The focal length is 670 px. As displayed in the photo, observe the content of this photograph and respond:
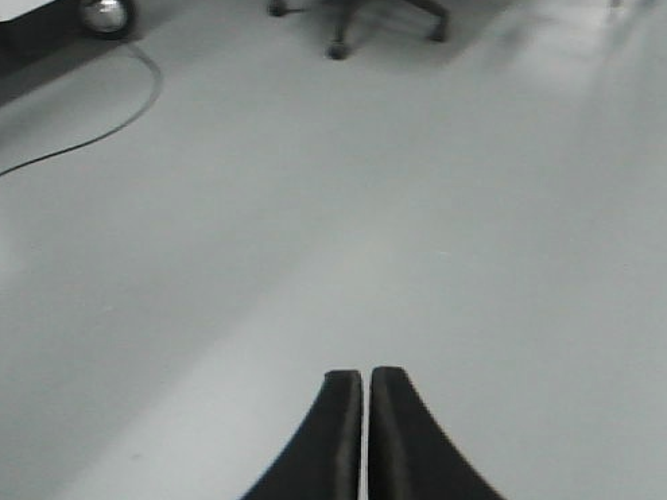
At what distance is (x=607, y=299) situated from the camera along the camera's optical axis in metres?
1.42

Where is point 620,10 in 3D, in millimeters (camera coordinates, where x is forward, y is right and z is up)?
(2429, 1058, 886)

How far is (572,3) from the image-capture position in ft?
8.09

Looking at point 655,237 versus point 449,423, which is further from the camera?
point 655,237

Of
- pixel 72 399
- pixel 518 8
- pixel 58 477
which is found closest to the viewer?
pixel 58 477

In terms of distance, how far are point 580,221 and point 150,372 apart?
1042 mm

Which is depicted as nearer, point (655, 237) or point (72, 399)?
point (72, 399)

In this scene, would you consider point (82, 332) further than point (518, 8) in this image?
No

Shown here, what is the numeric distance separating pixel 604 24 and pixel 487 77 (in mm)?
599

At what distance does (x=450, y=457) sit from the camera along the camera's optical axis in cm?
9.2

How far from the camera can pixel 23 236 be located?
62.23 inches

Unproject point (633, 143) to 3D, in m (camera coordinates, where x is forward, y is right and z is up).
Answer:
(1.831, 0.838, 0.297)

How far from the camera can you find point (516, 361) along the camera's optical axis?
1306mm

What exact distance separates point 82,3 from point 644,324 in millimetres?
1885

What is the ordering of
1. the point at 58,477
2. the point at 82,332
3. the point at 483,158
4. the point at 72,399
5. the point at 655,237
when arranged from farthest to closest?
the point at 483,158 > the point at 655,237 > the point at 82,332 > the point at 72,399 > the point at 58,477

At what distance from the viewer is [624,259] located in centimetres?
150.5

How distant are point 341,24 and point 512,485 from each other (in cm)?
158.4

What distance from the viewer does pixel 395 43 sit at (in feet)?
7.36

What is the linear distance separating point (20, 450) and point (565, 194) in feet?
4.34

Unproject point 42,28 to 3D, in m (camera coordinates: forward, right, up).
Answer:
(2.122, -0.897, 0.684)

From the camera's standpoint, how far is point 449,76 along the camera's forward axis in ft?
6.87

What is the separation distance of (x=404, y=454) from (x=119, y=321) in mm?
1385

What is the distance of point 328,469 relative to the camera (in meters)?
0.09
